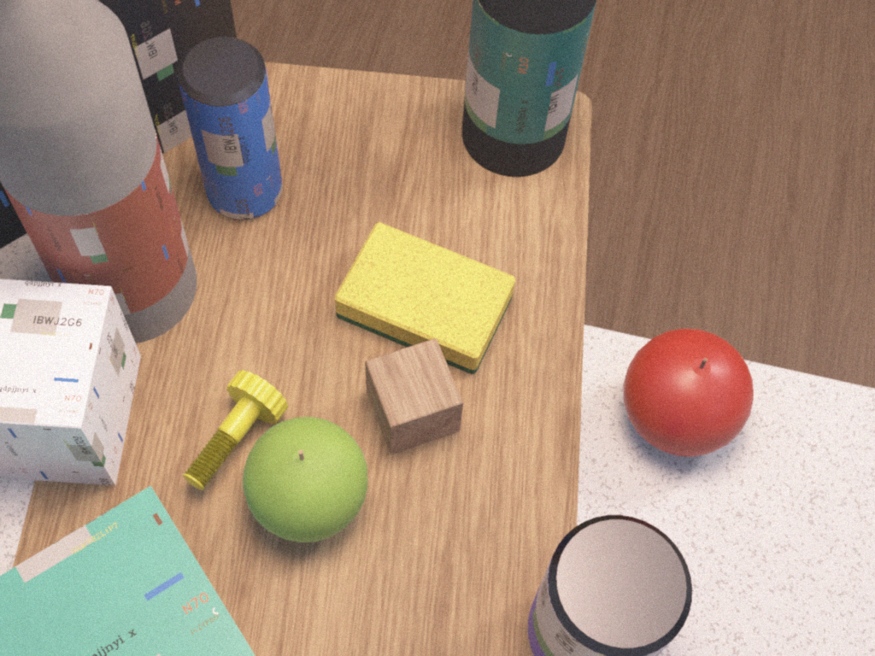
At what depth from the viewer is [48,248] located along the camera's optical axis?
677 mm

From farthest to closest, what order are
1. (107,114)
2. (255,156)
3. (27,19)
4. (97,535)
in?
1. (255,156)
2. (97,535)
3. (107,114)
4. (27,19)

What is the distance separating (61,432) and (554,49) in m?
0.368

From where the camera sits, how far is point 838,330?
1.581m

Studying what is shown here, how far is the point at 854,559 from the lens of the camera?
0.725 m

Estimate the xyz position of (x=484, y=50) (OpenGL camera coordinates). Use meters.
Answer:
(0.029, 0.175, -0.747)

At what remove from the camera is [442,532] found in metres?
0.723

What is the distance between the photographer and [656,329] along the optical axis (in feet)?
5.157

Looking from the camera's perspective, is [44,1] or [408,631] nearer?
[44,1]

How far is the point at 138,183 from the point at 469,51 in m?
0.248

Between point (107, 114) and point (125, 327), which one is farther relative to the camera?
point (125, 327)

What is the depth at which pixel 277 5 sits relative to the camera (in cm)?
180.5

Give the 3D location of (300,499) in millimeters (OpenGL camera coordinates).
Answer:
(-77, -96, -665)

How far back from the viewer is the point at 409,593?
0.706 metres

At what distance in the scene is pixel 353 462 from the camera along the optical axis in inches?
26.87

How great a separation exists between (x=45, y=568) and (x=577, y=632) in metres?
0.309

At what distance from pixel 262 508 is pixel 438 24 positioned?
4.141 feet
